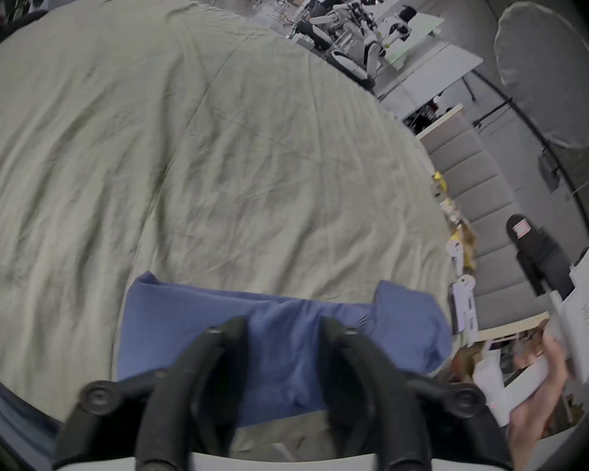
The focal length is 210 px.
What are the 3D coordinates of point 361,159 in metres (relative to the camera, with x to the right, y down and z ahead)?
(0.147, -0.163, 0.415)

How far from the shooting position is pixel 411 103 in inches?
84.88

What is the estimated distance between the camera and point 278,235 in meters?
0.22

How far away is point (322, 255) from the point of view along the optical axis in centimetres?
24.8

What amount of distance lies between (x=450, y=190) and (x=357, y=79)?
84.46 inches

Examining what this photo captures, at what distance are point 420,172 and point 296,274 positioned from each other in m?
0.75

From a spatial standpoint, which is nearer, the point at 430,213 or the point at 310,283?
the point at 310,283

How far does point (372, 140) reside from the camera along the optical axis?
512 mm

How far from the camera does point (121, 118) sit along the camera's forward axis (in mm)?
149

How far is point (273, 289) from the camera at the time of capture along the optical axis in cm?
19.5

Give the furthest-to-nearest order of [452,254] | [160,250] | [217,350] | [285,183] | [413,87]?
[413,87], [452,254], [285,183], [160,250], [217,350]

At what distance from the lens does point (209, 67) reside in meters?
0.26

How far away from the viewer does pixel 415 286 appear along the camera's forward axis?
36.3 centimetres

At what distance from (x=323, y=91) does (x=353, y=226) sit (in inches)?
16.38

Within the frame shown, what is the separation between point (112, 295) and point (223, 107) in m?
0.26

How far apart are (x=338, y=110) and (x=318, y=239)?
0.40 metres

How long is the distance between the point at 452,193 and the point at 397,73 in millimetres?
3228

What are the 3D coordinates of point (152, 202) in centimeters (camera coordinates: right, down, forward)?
(-12.4, -2.8, 15.2)

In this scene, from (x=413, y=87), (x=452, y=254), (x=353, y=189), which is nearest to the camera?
(x=353, y=189)

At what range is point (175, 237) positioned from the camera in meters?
0.16

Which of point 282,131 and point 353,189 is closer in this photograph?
point 282,131

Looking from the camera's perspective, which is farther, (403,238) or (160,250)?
(403,238)

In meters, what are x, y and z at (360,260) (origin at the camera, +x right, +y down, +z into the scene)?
(0.095, 0.036, 0.286)
